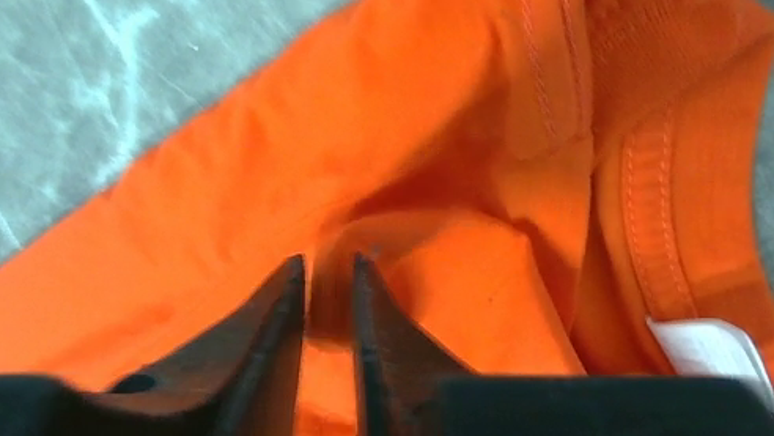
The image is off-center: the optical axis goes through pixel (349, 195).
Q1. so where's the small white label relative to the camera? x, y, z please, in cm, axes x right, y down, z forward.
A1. (9.2, 4.0, 16.0)

